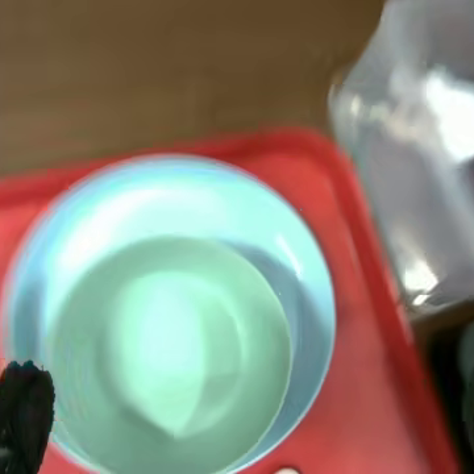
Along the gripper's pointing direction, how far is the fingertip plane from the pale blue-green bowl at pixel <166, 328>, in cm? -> 13.6 cm
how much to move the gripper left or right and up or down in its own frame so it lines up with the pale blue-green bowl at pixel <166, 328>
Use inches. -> 2.2 in to the left / 3.5 in down
